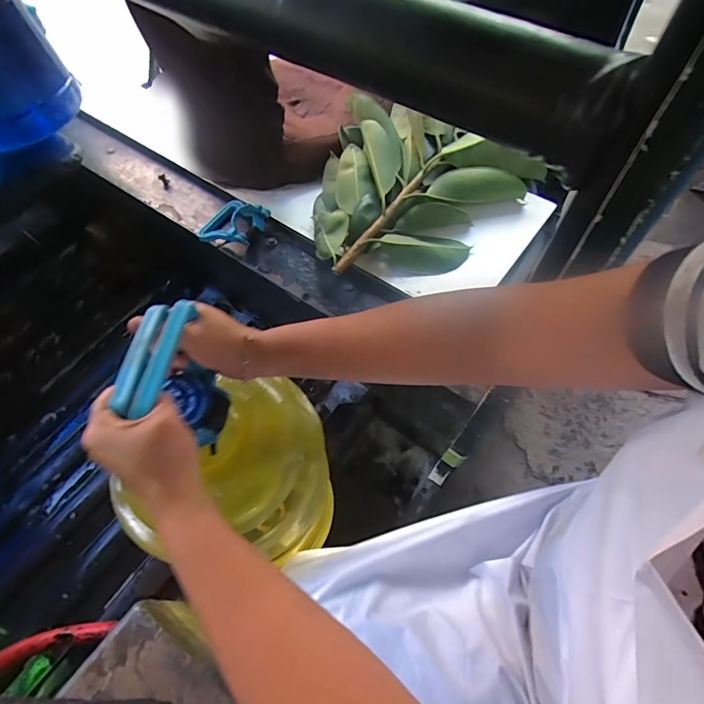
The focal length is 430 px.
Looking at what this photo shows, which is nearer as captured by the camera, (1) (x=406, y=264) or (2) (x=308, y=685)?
(2) (x=308, y=685)

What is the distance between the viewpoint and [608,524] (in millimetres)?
278

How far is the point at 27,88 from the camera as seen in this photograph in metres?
0.857

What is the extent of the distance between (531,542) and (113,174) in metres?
1.151

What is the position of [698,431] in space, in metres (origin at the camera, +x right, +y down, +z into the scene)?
(0.197, 0.046, 0.244)

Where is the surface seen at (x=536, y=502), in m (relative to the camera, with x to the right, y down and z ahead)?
(0.220, 0.180, 0.510)

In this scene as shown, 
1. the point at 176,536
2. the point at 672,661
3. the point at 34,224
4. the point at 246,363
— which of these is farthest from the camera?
the point at 34,224

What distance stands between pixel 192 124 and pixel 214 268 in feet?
0.954

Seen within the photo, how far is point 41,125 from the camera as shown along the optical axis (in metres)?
0.903

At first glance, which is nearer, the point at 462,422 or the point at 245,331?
the point at 245,331

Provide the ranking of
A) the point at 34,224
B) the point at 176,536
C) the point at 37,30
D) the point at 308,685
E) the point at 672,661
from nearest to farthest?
the point at 672,661
the point at 308,685
the point at 176,536
the point at 37,30
the point at 34,224

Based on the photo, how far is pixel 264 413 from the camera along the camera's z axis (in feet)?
1.722

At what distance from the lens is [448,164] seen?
0.910 meters

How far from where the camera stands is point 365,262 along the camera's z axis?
83.8 cm

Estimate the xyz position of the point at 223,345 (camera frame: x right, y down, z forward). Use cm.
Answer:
(-11.8, -0.6, 39.3)

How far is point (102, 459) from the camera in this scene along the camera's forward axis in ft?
1.017

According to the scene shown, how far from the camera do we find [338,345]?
0.397 meters

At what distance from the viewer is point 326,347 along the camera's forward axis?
399mm

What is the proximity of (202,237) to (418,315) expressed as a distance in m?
0.678

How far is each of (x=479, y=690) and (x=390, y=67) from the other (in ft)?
2.012

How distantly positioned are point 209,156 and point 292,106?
0.323m

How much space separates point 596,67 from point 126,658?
2.498 feet

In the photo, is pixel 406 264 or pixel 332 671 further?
pixel 406 264
